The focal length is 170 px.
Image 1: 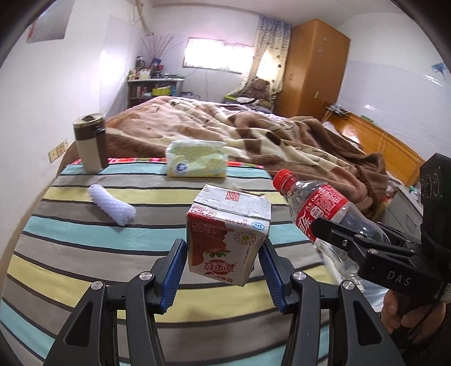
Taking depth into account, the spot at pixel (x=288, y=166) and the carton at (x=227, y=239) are 65 centimeters apart.
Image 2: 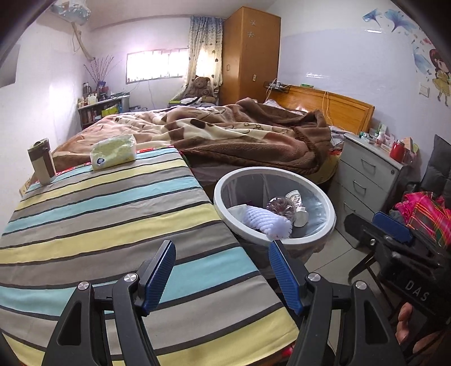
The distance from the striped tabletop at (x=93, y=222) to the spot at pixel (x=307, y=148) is 89 centimeters.
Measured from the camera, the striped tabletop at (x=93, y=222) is 24 centimeters away.
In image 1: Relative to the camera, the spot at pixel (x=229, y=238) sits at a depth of 10 centimeters.
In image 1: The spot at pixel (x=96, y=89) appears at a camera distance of 110 centimeters.
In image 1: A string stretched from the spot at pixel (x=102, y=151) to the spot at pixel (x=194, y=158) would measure 21 centimeters.
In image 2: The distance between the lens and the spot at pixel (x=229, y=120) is 110 centimeters.
